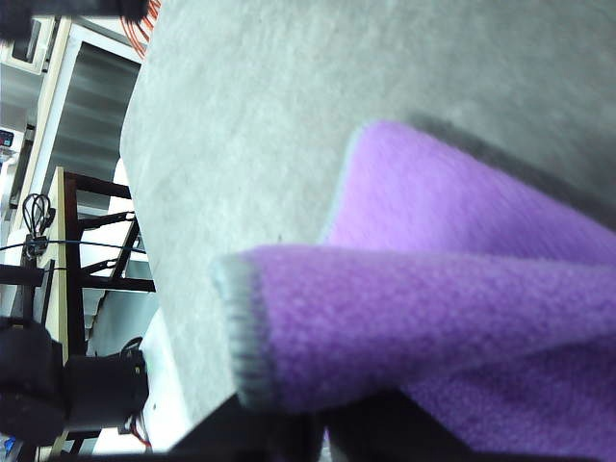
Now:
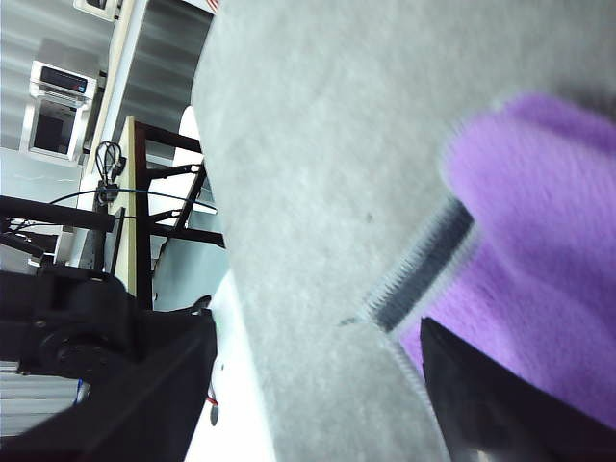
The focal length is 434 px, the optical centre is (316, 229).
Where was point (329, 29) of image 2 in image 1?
[240, 75]
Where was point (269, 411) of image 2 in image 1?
hidden
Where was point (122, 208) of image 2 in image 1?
[52, 260]
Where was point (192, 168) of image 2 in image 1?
[128, 216]
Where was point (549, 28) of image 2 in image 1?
[402, 69]
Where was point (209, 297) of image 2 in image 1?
[140, 339]
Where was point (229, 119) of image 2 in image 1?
[156, 162]
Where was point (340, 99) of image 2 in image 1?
[252, 136]
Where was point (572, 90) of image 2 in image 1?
[419, 118]
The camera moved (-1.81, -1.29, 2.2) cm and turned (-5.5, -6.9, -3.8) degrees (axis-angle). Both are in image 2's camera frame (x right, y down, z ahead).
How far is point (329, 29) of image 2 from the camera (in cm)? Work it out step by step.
In image 1: (240, 75)
Lens distortion: small
Without the rotation = (240, 75) rotated by (5.5, 6.9, 3.8) degrees = (303, 25)
Parallax in x = 303 − 329 = -26 px
Pixels from centre = 303 − 316 = -13 px
Depth = (focal length × move right − pixels from centre × move ahead) / parallax = (434 × (-1.81) − (-13) × 2.2) / (-26) = (-785.54 − (-28.6)) / (-26) = -756.94 / (-26) = 29.1 cm
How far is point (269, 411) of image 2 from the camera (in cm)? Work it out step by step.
In image 1: hidden, so can't triangulate
Estimated depth ≈ 28.4 cm
